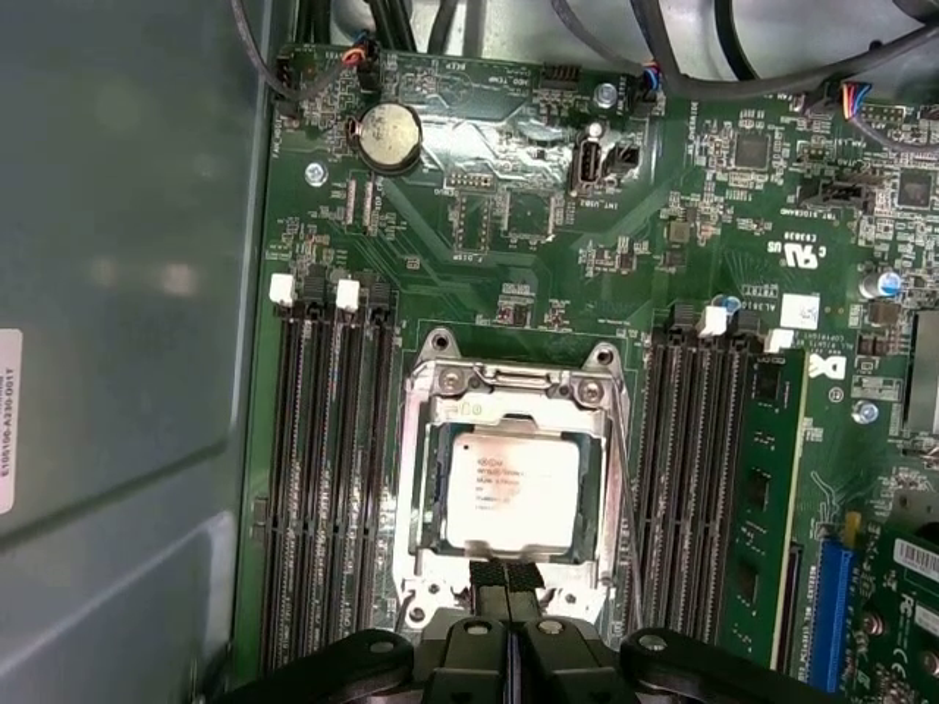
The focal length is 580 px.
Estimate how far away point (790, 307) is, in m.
0.198
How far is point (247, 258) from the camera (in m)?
0.190
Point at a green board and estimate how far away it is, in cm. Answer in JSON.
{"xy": [480, 238], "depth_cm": 19.6}
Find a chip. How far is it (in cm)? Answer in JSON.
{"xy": [914, 194], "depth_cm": 19.7}
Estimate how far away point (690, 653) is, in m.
0.102
